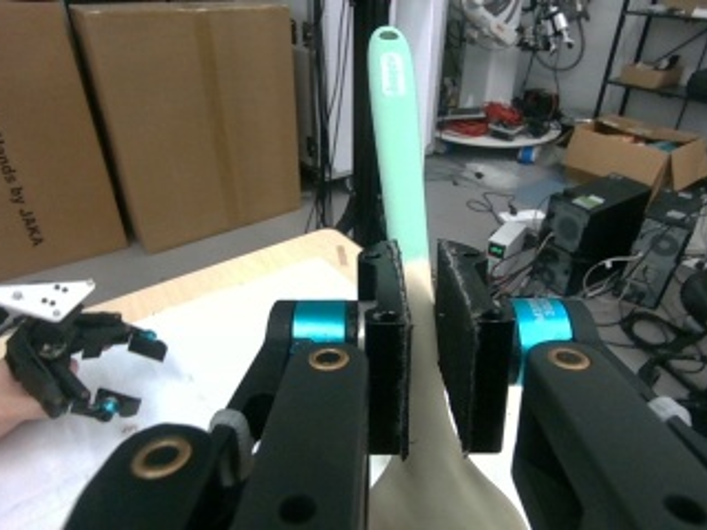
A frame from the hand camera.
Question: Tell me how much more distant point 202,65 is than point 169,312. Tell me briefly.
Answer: That's about 1.16 m.

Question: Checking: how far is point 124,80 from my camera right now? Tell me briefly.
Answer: 1.70 m.

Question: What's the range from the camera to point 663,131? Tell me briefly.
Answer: Roughly 2.49 m.

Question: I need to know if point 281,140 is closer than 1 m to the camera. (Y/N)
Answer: N

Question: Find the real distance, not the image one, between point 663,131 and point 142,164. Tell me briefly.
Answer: I'd say 2.56 m.

